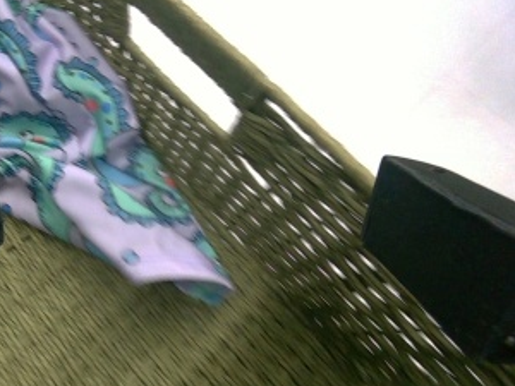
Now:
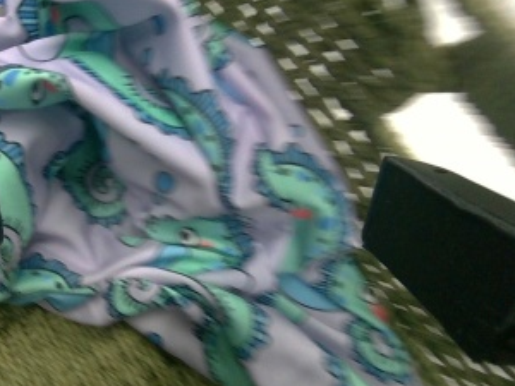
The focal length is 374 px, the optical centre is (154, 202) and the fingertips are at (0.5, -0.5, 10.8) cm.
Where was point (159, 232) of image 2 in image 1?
[3, 131]
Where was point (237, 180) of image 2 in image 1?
[43, 82]
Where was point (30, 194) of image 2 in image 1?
out of view
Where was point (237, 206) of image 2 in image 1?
[44, 99]
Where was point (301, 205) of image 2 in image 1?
[84, 94]
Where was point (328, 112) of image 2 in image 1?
[108, 45]
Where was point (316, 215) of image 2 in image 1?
[99, 102]
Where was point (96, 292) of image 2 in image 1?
out of view
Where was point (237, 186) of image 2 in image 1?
[43, 85]
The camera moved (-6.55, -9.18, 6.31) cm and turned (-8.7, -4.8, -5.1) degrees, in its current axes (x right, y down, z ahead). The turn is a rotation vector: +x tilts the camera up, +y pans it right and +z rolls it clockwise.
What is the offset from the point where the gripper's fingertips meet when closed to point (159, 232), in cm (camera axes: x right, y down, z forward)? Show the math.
Same point in image 1: (3, 131)
Lens distortion: small
Corrected for the turn = (3, 131) rotated by (8.7, 4.8, 5.1) degrees = (42, 61)
Shift in y = 61 - 232 = -171 px
Pixels from centre = 61 - 202 = -141 px
Depth = (focal length × move down - pixels from centre × move ahead) / shift = (374 × (-9.18) - (-141) × 6.31) / (-171) = (-3433.32 - (-889.71)) / (-171) = -2543.61 / (-171) = 14.9 cm
Right of the camera = (x - centre x) × depth / focal length = (159 - 154) × 14.9 / 374 = 0.2 cm
Down from the camera = (y - centre y) × depth / focal length = (232 - 202) × 14.9 / 374 = 1.2 cm
Offset = (right, down, depth) - fingertips = (0.2, 1.2, 14.9) - (0.5, -0.5, 10.8) = (-0.3, 1.7, 4.1) cm
Between the fingers? no
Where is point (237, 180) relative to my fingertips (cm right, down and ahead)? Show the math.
Same point in image 1: (43, 82)
Lens distortion: small
Corrected for the turn = (43, 82) rotated by (8.7, 4.8, 5.1) degrees = (84, 10)
Shift in y = 10 - 180 = -170 px
Pixels from centre = 10 - 202 = -192 px
Depth = (focal length × move down - pixels from centre × move ahead) / shift = (374 × (-9.18) - (-192) × 6.31) / (-170) = (-3433.32 - (-1211.52)) / (-170) = -2221.8 / (-170) = 13.1 cm
Right of the camera = (x - centre x) × depth / focal length = (237 - 154) × 13.1 / 374 = 2.9 cm
Down from the camera = (y - centre y) × depth / focal length = (180 - 202) × 13.1 / 374 = -0.8 cm
Offset = (right, down, depth) - fingertips = (2.9, -0.8, 13.1) - (0.5, -0.5, 10.8) = (2.4, -0.3, 2.3) cm
Between the fingers? no
